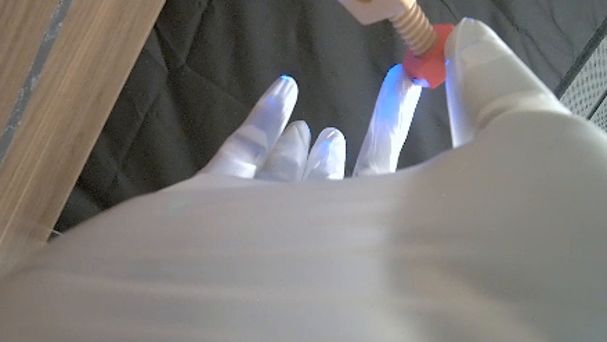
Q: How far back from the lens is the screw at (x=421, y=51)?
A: approximately 10.0cm
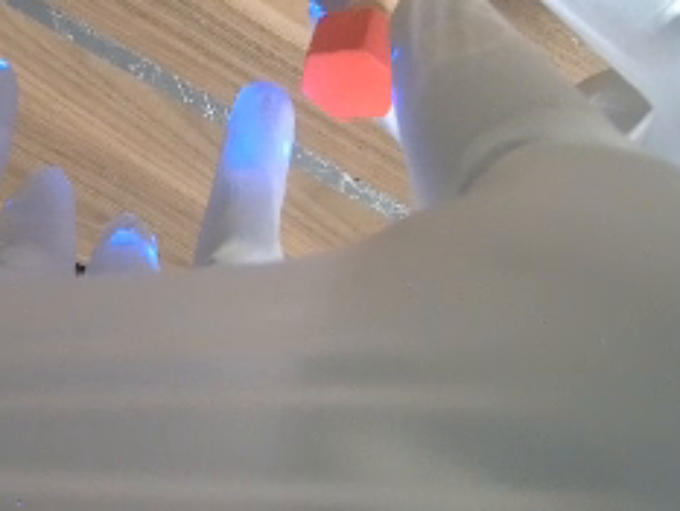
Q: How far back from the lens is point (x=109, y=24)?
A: approximately 37.5cm
